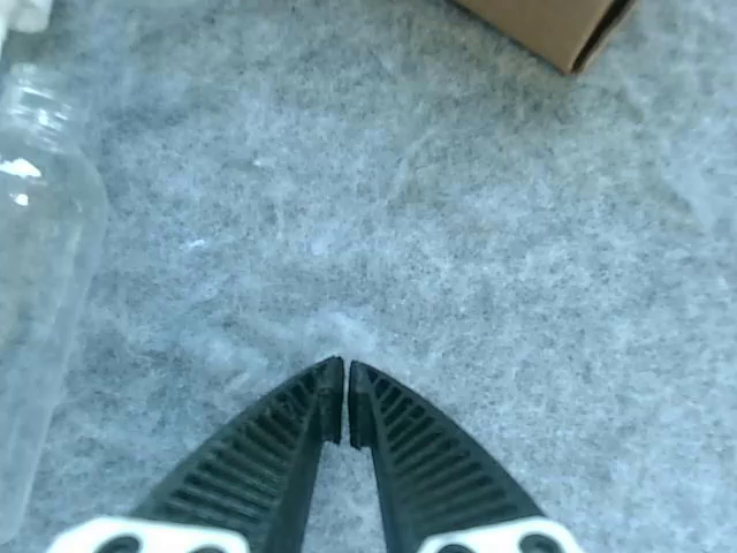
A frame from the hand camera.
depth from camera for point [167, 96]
About 0.152 meters.

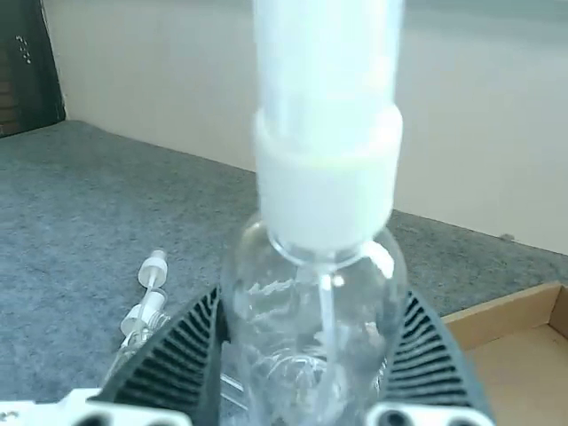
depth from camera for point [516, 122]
About 0.404 meters.

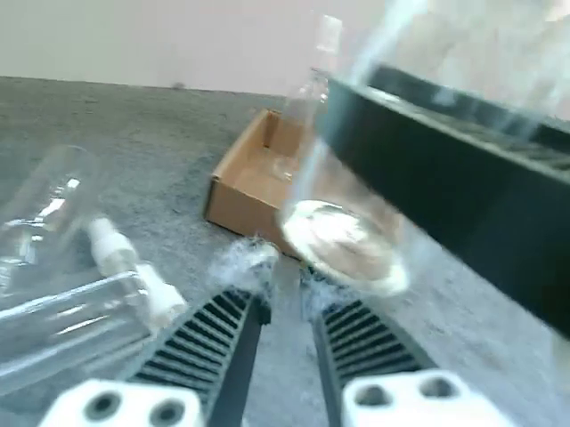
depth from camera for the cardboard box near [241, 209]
About 0.305 meters.

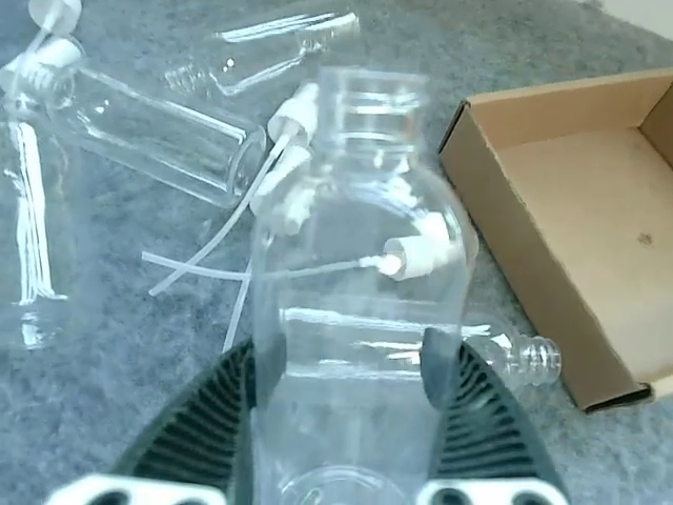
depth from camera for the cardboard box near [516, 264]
About 0.221 meters.

